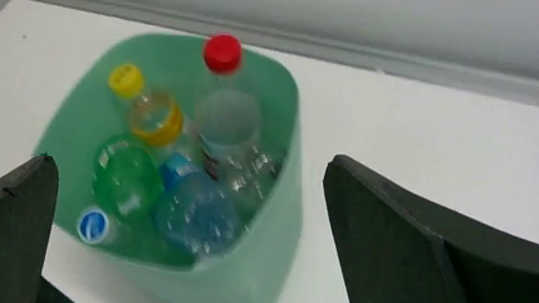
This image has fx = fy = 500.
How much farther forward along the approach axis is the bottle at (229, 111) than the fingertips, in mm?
199 mm.
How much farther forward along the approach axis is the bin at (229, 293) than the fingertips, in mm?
59 mm.
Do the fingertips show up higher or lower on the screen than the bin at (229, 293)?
Higher.
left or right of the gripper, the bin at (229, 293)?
Right.
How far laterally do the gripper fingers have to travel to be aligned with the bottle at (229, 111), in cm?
Right 3.1 cm.
